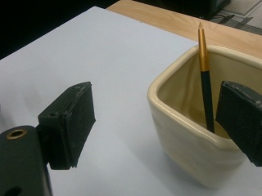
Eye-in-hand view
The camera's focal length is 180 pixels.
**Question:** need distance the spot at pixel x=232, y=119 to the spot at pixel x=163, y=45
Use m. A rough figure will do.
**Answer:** roughly 0.28 m

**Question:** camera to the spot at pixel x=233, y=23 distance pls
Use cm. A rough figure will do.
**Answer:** About 146 cm.

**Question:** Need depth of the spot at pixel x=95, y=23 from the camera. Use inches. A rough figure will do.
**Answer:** 18 in from the camera.

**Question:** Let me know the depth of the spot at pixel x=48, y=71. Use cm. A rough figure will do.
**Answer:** It's about 38 cm away.

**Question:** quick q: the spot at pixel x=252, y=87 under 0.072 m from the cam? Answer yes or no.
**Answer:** no

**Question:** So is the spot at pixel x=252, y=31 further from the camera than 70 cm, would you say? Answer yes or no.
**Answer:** yes

